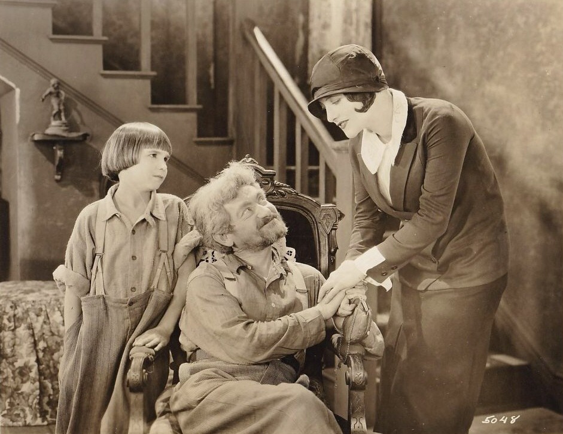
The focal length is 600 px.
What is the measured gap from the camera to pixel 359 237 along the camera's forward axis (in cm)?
224

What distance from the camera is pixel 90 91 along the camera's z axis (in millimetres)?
2428

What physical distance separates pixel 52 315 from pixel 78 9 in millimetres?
1349

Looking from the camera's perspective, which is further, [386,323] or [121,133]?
[386,323]

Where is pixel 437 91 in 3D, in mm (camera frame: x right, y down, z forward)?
(631, -510, 2422)

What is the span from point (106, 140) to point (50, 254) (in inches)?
20.2

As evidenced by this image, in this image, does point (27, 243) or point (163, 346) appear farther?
point (27, 243)

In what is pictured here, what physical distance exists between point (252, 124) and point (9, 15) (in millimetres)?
1032

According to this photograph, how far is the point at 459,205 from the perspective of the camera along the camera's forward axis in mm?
2066

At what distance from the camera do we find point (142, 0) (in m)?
2.37

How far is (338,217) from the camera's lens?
239cm

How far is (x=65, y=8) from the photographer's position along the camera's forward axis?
2352 mm

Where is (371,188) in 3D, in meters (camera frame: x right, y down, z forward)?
(0.32, -0.10, 2.16)

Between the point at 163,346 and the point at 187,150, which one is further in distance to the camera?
the point at 187,150

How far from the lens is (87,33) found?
2.39 m

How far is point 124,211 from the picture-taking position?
6.93ft

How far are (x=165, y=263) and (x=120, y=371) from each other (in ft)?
1.32

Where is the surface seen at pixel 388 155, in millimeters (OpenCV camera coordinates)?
(371, -214, 2068)

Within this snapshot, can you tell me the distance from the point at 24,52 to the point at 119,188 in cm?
72

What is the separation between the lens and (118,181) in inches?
86.0

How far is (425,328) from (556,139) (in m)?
0.93
